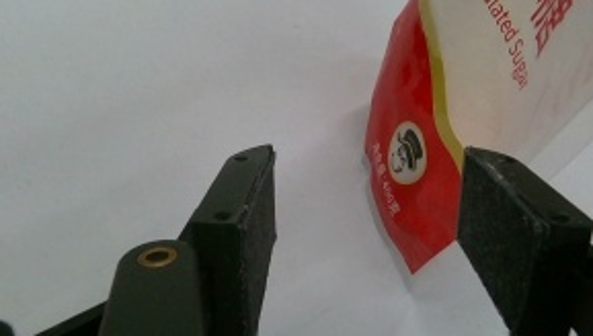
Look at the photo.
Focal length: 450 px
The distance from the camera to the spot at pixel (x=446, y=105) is 0.14 m.
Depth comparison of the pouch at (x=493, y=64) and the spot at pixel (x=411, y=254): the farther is the spot at pixel (x=411, y=254).
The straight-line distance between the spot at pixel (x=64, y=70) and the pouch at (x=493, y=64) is 0.17 m.
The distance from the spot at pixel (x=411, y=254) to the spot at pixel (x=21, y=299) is 0.13 m.
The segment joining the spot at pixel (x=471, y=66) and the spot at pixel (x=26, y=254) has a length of 0.16 m.
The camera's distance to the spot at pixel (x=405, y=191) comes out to 0.16 m.
